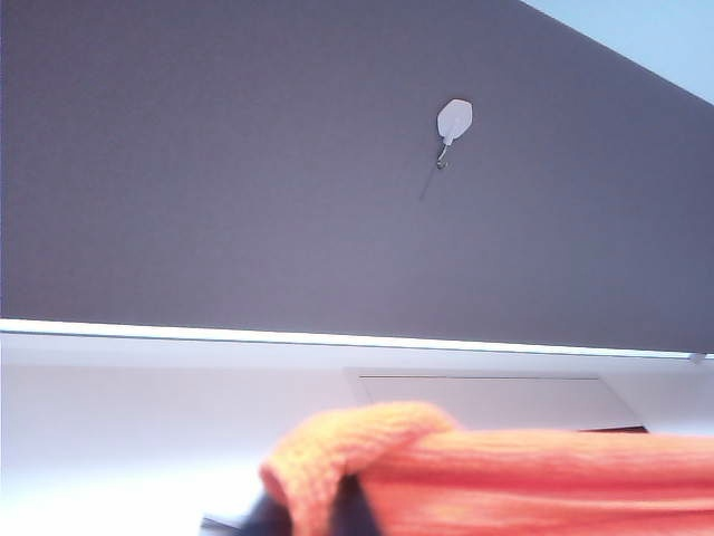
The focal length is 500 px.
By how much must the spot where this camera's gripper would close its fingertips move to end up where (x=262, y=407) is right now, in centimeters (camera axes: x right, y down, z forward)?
(-7.6, 7.5, 32.1)

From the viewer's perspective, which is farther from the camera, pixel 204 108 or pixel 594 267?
pixel 594 267

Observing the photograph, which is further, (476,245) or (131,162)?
(476,245)

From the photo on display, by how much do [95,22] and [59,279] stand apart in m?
0.179

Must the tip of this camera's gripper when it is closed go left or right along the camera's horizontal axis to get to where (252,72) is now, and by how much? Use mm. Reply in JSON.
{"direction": "left", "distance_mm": 63}

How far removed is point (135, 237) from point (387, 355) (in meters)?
0.279

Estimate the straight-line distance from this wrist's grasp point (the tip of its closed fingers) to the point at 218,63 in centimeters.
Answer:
28.5

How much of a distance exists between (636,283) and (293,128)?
48.6cm

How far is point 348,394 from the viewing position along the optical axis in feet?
1.527

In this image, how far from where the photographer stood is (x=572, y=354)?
27.41 inches

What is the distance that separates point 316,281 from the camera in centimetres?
44.7

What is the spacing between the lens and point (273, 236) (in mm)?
403

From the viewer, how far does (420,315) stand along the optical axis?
0.524 metres

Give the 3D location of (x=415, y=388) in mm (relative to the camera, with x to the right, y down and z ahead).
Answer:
(49, 119, 509)

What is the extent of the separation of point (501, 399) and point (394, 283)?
188 millimetres

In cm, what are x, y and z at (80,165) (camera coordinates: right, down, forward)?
(-18.0, -6.5, 32.1)

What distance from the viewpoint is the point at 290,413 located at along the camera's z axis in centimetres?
42.0

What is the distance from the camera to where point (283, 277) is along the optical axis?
43.2 cm

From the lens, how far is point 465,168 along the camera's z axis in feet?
1.408

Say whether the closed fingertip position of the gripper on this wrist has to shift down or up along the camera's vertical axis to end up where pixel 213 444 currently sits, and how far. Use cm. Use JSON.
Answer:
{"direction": "down", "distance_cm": 8.9}

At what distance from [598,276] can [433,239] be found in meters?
0.246

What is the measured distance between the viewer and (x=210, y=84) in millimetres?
319

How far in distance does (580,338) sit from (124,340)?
53.9 cm

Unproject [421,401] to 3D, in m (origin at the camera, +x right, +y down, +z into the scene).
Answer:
(0.053, 0.129, 0.495)

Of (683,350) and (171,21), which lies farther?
(683,350)

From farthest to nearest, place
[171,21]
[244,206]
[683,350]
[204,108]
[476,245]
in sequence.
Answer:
[683,350]
[476,245]
[244,206]
[204,108]
[171,21]

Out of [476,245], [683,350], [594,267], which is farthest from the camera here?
[683,350]
